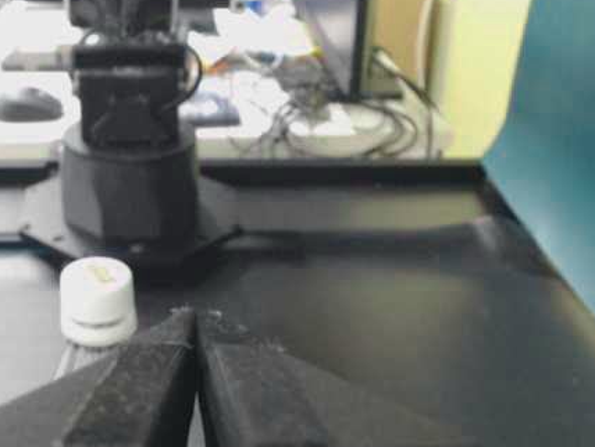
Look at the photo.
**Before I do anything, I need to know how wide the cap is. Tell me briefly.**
Looks like 3.1 centimeters.

